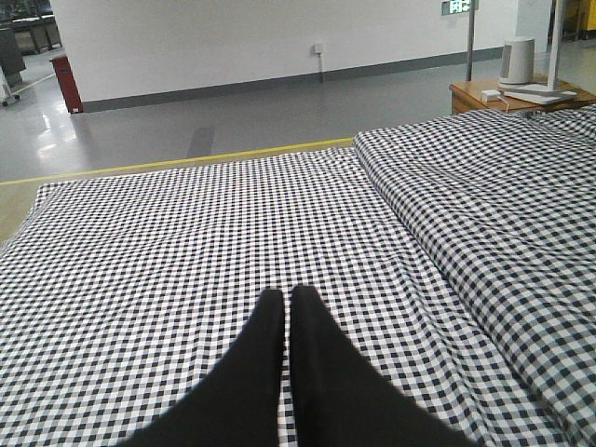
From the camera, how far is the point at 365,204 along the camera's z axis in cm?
113.5

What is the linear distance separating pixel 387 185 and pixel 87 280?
0.714 m

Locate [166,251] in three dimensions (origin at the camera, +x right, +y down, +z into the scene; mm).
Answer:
(-273, 106, 1047)

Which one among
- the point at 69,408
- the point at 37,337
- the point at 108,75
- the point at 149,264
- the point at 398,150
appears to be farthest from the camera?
the point at 108,75

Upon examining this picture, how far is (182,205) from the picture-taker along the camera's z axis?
1.264m

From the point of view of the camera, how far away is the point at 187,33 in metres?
4.412

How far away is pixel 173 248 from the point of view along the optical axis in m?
1.056

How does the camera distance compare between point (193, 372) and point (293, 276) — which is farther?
point (293, 276)

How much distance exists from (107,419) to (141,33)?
4348 mm

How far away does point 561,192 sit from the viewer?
90.3 centimetres

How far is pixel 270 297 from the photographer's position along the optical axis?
0.355 ft

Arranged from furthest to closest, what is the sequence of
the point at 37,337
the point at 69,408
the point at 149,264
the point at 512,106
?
the point at 512,106 > the point at 149,264 > the point at 37,337 > the point at 69,408

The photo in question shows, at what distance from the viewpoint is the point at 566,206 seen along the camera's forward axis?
2.802 feet

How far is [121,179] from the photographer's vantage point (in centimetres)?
151.1

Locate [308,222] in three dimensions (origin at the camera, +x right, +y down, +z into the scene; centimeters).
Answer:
(5.2, 4.0, 109.3)

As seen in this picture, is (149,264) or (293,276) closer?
(293,276)

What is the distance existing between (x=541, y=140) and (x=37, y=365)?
3.854 ft

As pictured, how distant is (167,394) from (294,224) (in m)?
0.506

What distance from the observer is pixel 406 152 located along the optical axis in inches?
49.52

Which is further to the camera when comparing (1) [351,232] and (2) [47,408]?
(1) [351,232]

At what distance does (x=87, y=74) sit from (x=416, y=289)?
4539 mm

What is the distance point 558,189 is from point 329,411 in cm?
100.3

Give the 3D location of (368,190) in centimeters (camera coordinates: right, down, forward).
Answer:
(21.2, -3.8, 120.4)
